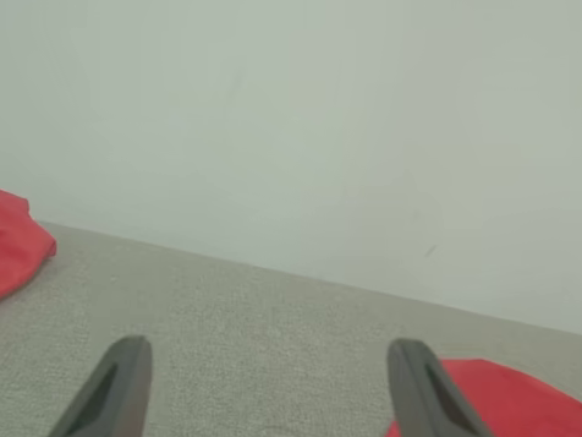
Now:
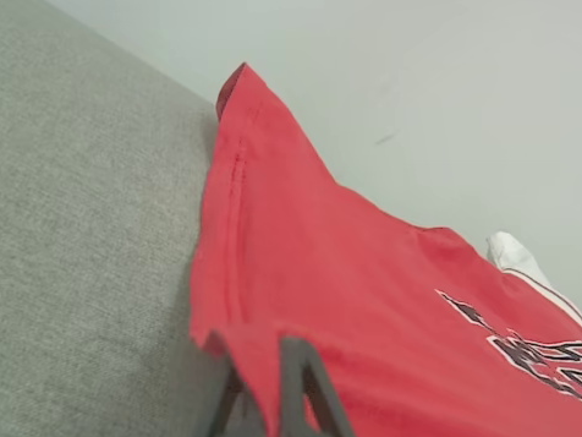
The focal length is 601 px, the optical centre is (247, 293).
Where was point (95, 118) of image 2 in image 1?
[223, 309]
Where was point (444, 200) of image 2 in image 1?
[506, 279]
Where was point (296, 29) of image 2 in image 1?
[336, 197]
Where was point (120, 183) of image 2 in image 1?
[250, 343]
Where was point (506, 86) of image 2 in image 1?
[516, 178]
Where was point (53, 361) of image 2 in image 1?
out of view
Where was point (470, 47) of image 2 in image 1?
[473, 162]
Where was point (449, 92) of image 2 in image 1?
[471, 198]
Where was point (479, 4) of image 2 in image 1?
[466, 131]
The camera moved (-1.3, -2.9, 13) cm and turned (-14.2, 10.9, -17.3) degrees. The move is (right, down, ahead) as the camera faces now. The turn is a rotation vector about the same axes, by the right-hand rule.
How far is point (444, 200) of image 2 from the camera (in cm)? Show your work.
Same point in image 1: (506, 279)
Lens distortion: small
Corrected for the turn = (506, 279) rotated by (14.2, -10.9, 17.3) degrees = (399, 193)
Disparity in x = 399 - 444 = -45 px
Pixels from centre = 399 - 247 = 152 px
Depth = (focal length * move right - pixels from centre * move ahead) / disparity = (601 * (-1.3) - 152 * 13) / (-45) = (-781.3 - 1976) / (-45) = -2757.3 / (-45) = 61.3 cm
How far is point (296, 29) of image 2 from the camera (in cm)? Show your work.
Same point in image 1: (336, 197)
Lens distortion: small
Corrected for the turn = (336, 197) rotated by (14.2, -10.9, 17.3) degrees = (273, 55)
Disparity in y = 55 - 29 = 26 px
Pixels from centre = 55 - 293 = -238 px
Depth = (focal length * move down - pixels from centre * move ahead) / disparity = (601 * (-2.9) - (-238) * 13) / 26 = (-1742.9 - (-3094)) / 26 = 1351.1 / 26 = 52.0 cm
